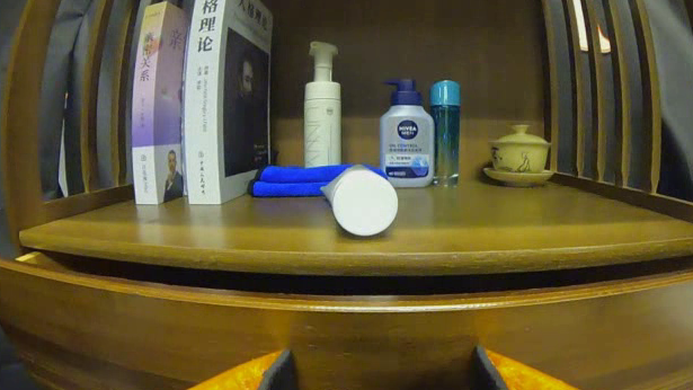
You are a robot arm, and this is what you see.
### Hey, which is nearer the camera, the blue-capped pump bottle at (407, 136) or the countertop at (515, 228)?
That would be the countertop.

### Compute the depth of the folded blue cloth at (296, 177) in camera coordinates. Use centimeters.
That's 35.3 cm.

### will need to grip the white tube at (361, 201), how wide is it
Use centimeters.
Around 3.8 cm, I'd say.

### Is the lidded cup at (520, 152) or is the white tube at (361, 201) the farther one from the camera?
It would be the lidded cup.

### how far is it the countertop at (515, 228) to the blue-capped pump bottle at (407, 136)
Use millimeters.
Just about 210 mm.

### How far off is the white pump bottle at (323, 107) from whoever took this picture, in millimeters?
399 mm.

